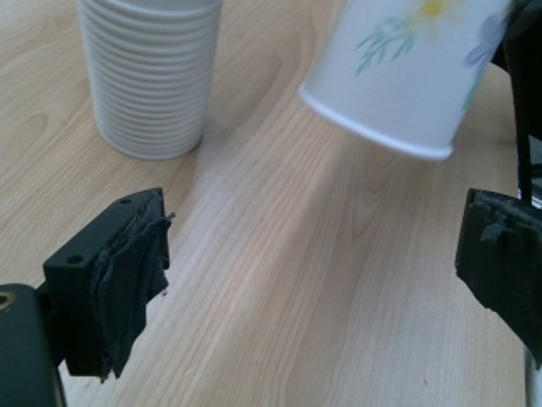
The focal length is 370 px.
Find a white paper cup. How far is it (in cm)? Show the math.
Pixel: (392, 82)
Edges: (337, 25), (476, 86)
Span in the image = sqrt((476 - 337)^2 + (86 - 25)^2) = 152 px
Actual span ≈ 5.7 cm
Depth = focal length * actual span / span in the image = 370 * 5.7 / 152 = 13.9 cm
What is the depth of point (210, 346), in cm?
18.7
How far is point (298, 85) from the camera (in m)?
0.330
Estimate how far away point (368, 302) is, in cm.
22.5
